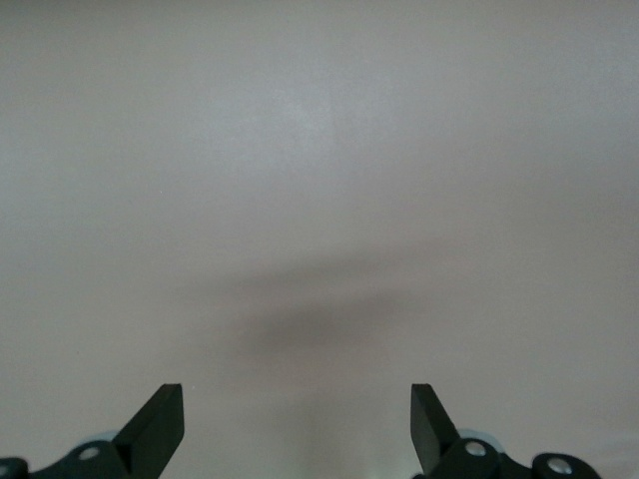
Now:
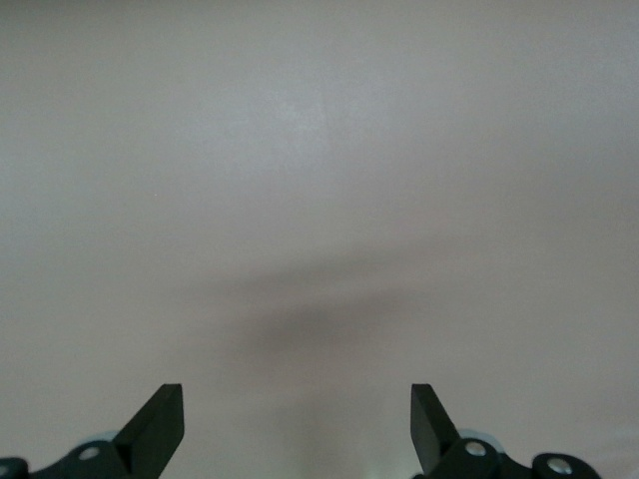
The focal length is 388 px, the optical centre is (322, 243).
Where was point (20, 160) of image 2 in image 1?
[23, 155]
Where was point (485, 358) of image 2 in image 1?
[487, 360]
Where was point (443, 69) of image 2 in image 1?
[450, 70]
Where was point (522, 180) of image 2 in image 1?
[527, 182]
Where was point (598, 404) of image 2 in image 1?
[598, 406]
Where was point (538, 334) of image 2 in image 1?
[540, 336]
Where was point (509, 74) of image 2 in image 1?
[515, 77]
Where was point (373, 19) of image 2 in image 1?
[382, 19]
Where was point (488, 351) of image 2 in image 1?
[490, 353]
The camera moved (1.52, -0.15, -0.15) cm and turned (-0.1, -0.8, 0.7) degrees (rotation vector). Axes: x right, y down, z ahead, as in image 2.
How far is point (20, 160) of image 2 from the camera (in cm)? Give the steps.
Same point in image 1: (23, 155)
Lens distortion: small
Corrected for the turn = (23, 155) rotated by (0.1, 0.8, -0.7) degrees = (30, 159)
Parallax in x = 30 - 20 = 10 px
Pixels from centre = 30 - 322 = -292 px
Depth = (focal length · move right - pixels from centre · move ahead) / parallax = (388 · 1.52 - (-292) · (-0.15)) / 10 = (589.76 - 43.8) / 10 = 545.96 / 10 = 54.6 cm
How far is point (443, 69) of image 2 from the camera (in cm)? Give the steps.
Same point in image 1: (450, 70)
Lens distortion: small
Corrected for the turn = (450, 70) rotated by (0.1, 0.8, -0.7) degrees = (454, 67)
Parallax in x = 454 - 443 = 11 px
Pixels from centre = 454 - 322 = 132 px
Depth = (focal length · move right - pixels from centre · move ahead) / parallax = (388 · 1.52 - 132 · (-0.15)) / 11 = (589.76 - (-19.8)) / 11 = 609.56 / 11 = 55.4 cm
